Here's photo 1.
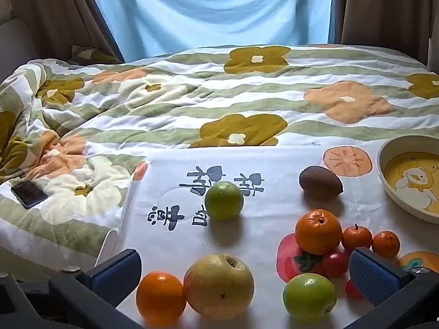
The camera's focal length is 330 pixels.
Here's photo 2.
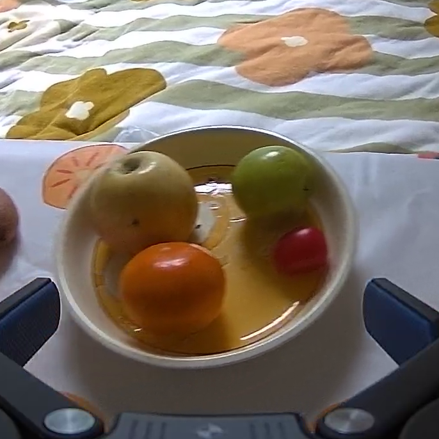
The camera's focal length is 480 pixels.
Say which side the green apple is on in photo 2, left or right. left
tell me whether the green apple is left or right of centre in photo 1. right
